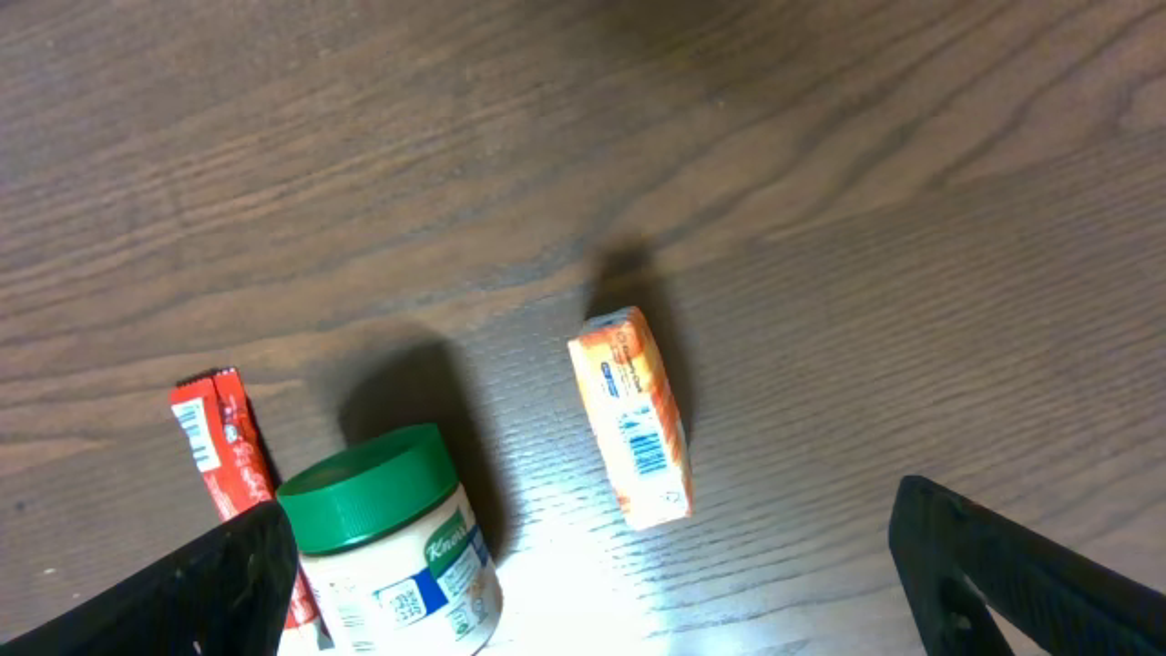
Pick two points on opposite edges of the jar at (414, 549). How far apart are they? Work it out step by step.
Real span ~ 6.2 cm
Opposite edges: (312, 591), (474, 525)
Span in pixels = sqrt((474 - 312)**2 + (591 - 525)**2) = 175 px
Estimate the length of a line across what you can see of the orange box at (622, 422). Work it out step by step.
Real span ~ 3.0 cm
Opposite edges: (594, 431), (674, 406)
Span in pixels = sqrt((674 - 594)**2 + (431 - 406)**2) = 84 px
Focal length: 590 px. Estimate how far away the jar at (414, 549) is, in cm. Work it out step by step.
Distance from the camera = focal length * real span / span in pixels = 590 * 6.2 / 175 = 20.9 cm
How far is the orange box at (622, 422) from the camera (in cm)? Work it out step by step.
Distance from the camera = focal length * real span / span in pixels = 590 * 3.0 / 84 = 21.1 cm
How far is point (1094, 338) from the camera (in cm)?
24.4
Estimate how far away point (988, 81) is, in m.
0.235
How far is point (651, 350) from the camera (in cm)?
21.5
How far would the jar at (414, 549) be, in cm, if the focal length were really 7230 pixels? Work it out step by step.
Distance from the camera = focal length * real span / span in pixels = 7230 * 6.2 / 175 = 256.1 cm
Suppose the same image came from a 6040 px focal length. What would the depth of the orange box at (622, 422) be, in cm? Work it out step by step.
Distance from the camera = focal length * real span / span in pixels = 6040 * 3.0 / 84 = 215.7 cm
